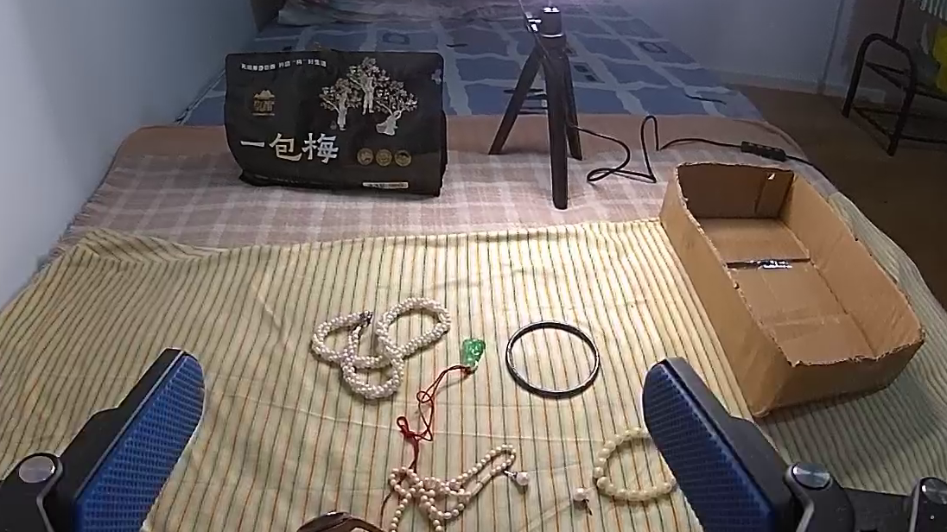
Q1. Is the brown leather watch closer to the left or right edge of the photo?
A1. left

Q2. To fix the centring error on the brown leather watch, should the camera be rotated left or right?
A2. left

